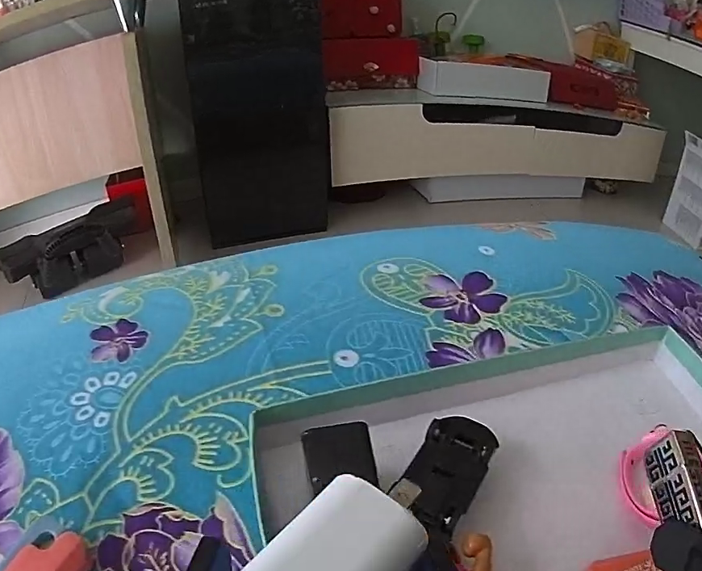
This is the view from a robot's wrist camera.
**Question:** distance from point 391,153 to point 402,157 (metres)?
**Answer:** About 0.04 m.

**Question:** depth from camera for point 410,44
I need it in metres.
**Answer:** About 1.37 m.

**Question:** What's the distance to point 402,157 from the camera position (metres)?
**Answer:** About 1.37 m.

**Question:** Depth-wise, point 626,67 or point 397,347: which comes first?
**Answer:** Point 397,347.

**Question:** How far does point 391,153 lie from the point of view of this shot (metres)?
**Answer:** About 1.35 m.

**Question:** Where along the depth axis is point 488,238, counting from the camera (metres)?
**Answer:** About 0.43 m.

